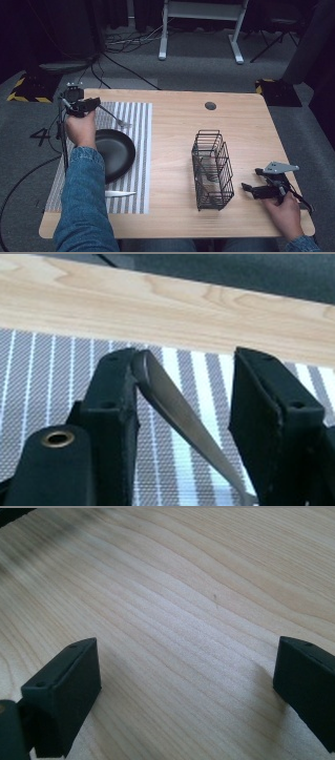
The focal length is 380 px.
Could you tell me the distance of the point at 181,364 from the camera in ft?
0.902

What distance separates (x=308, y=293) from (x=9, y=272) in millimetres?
1467

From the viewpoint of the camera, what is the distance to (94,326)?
0.272 m

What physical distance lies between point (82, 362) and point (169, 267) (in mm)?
1211

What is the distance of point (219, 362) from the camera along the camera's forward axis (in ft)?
0.942

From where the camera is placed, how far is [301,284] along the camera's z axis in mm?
1568

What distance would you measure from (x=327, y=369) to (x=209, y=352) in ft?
0.353

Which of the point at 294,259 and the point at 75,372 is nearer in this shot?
the point at 75,372

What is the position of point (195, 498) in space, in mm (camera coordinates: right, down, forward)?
(16, 70, 220)

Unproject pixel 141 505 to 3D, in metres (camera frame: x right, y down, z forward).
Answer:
(-0.015, 0.070, 0.208)

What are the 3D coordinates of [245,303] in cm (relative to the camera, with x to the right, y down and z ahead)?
(6.9, -6.7, 33.7)

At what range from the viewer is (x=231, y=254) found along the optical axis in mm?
1544

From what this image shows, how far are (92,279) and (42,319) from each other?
0.059m

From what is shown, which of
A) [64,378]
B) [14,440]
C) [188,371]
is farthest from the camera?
[188,371]

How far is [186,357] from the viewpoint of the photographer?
28.0 cm

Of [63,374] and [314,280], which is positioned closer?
[63,374]

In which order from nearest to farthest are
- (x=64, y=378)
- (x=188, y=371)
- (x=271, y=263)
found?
(x=64, y=378) < (x=188, y=371) < (x=271, y=263)

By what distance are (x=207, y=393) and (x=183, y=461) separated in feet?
0.186

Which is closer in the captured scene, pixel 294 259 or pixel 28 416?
pixel 28 416

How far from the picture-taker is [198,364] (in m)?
0.280

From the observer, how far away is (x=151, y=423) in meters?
0.240

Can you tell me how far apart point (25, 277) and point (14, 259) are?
20mm

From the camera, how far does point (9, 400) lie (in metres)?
0.221
